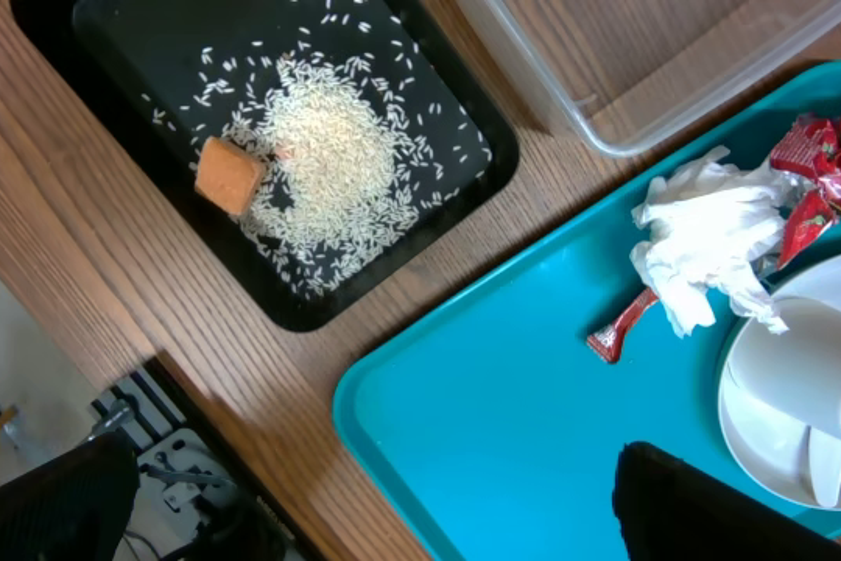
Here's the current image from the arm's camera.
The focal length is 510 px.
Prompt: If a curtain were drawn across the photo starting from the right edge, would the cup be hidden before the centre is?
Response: yes

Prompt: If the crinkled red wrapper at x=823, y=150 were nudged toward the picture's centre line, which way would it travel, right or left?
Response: left

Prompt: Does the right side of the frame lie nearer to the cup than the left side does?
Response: yes

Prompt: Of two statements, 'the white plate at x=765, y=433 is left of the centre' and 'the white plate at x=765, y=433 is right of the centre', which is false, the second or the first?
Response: the first

